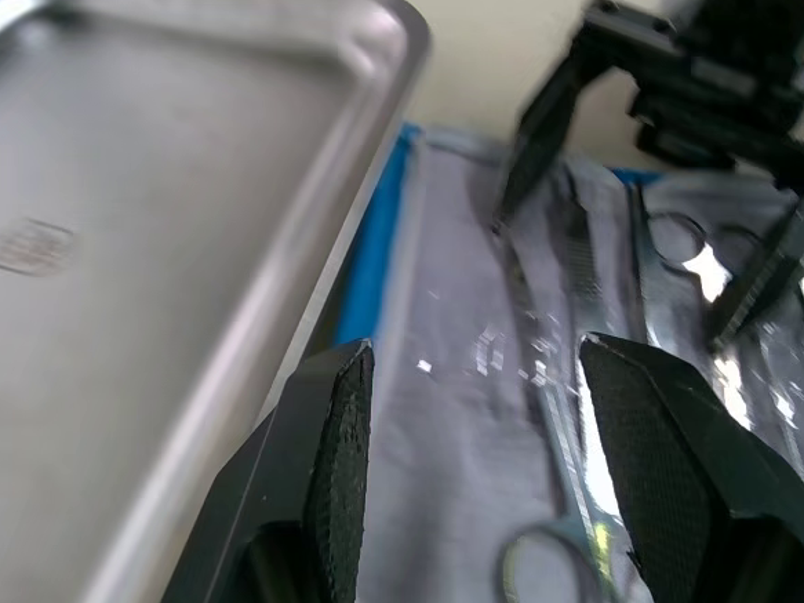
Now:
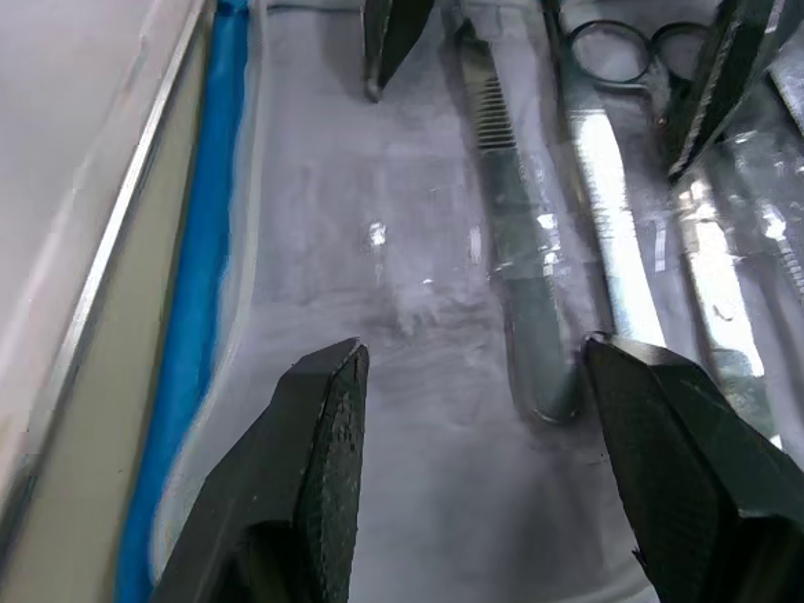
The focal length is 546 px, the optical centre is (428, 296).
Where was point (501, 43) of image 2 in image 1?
[594, 213]
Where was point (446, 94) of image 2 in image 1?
[548, 243]
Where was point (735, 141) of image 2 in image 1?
[763, 329]
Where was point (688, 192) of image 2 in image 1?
[723, 364]
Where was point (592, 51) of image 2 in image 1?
[662, 234]
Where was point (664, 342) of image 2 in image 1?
hidden
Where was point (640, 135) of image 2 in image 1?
[690, 310]
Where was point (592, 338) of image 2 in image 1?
on the gripper
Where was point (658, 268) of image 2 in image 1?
hidden
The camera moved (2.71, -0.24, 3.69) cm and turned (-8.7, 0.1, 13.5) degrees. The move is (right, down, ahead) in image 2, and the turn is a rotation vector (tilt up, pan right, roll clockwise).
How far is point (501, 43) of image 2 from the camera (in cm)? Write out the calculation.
Same point in image 1: (594, 213)
Lens distortion: small
Without the rotation = (594, 213) rotated by (8.7, -0.1, -13.5) degrees = (565, 88)
Shift in x = 565 - 501 = 64 px
Pixels from centre = 565 - 428 = 137 px
Depth = (focal length · move right - pixels from centre · move ahead) / shift = (546 · 2.71 - 137 · 3.69) / 64 = (1479.66 - 505.53) / 64 = 974.13 / 64 = 15.2 cm
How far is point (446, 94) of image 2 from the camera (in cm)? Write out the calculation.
Same point in image 1: (548, 243)
Lens distortion: small
Without the rotation = (548, 243) rotated by (8.7, -0.1, -13.5) degrees = (525, 131)
Shift in x = 525 - 446 = 79 px
Pixels from centre = 525 - 428 = 97 px
Depth = (focal length · move right - pixels from centre · move ahead) / shift = (546 · 2.71 - 97 · 3.69) / 79 = (1479.66 - 357.93) / 79 = 1121.73 / 79 = 14.2 cm
